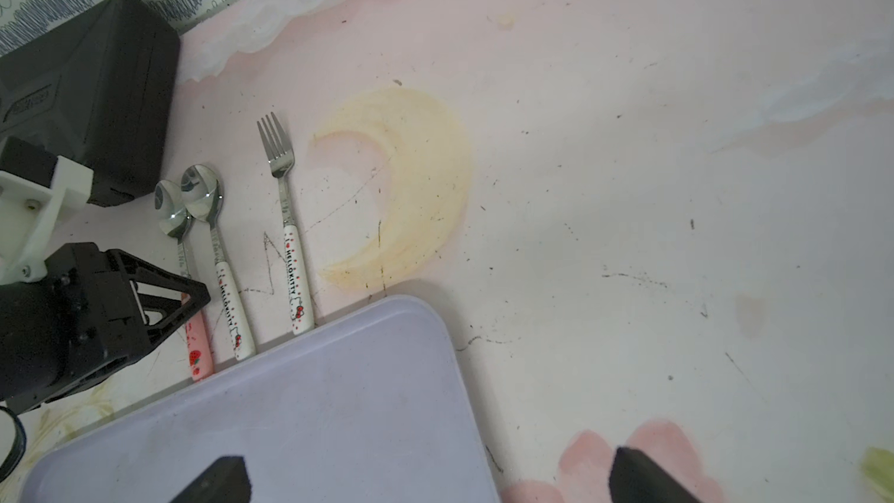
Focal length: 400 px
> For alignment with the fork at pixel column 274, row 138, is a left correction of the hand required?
Yes.
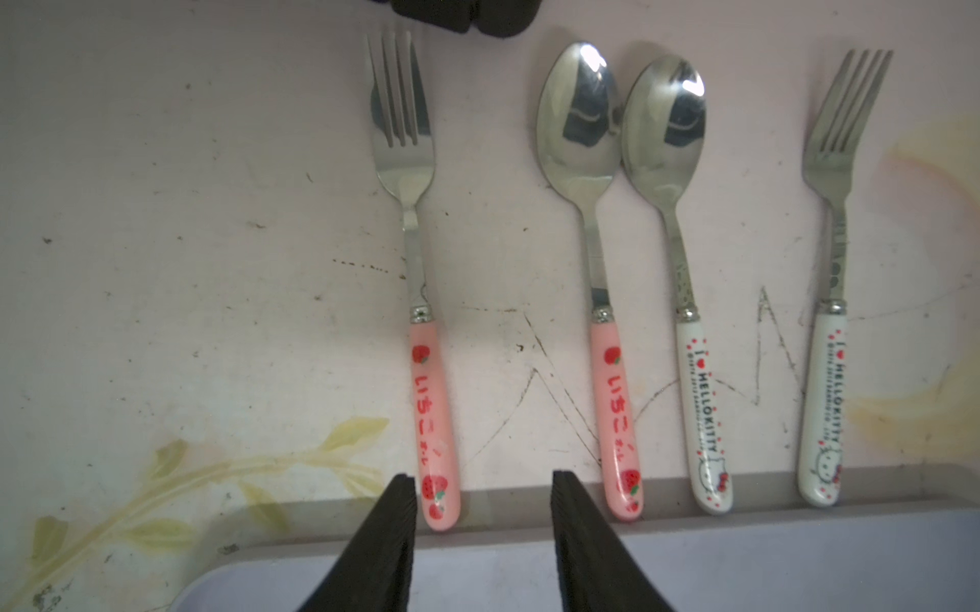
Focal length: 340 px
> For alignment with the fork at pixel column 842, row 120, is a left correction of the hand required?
No.
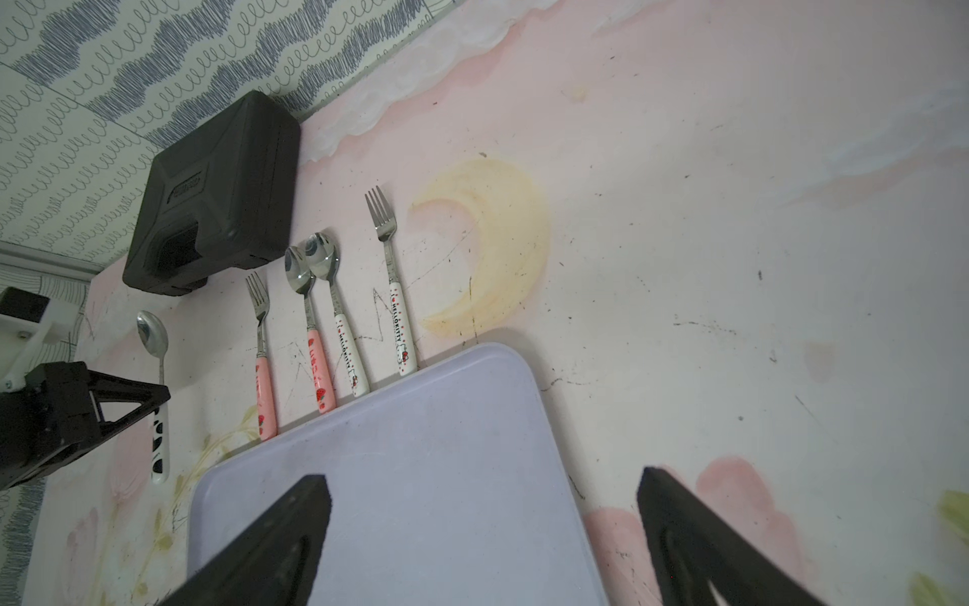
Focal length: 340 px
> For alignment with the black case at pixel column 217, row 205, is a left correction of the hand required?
Yes.
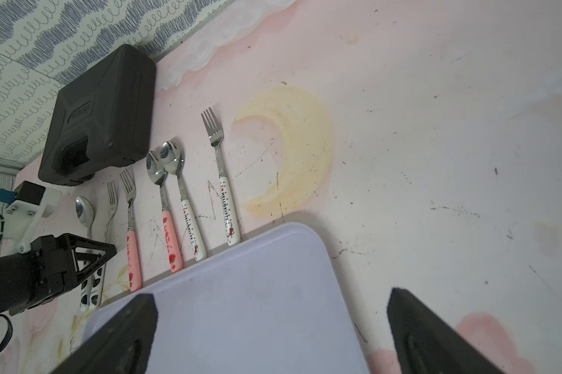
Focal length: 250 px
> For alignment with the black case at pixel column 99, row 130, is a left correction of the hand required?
Yes.
